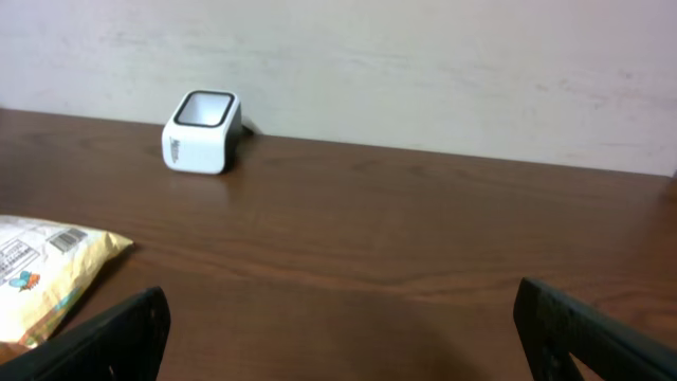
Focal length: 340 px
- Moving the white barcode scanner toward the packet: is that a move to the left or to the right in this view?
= left
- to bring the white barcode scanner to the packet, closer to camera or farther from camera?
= closer
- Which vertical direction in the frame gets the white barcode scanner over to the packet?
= down
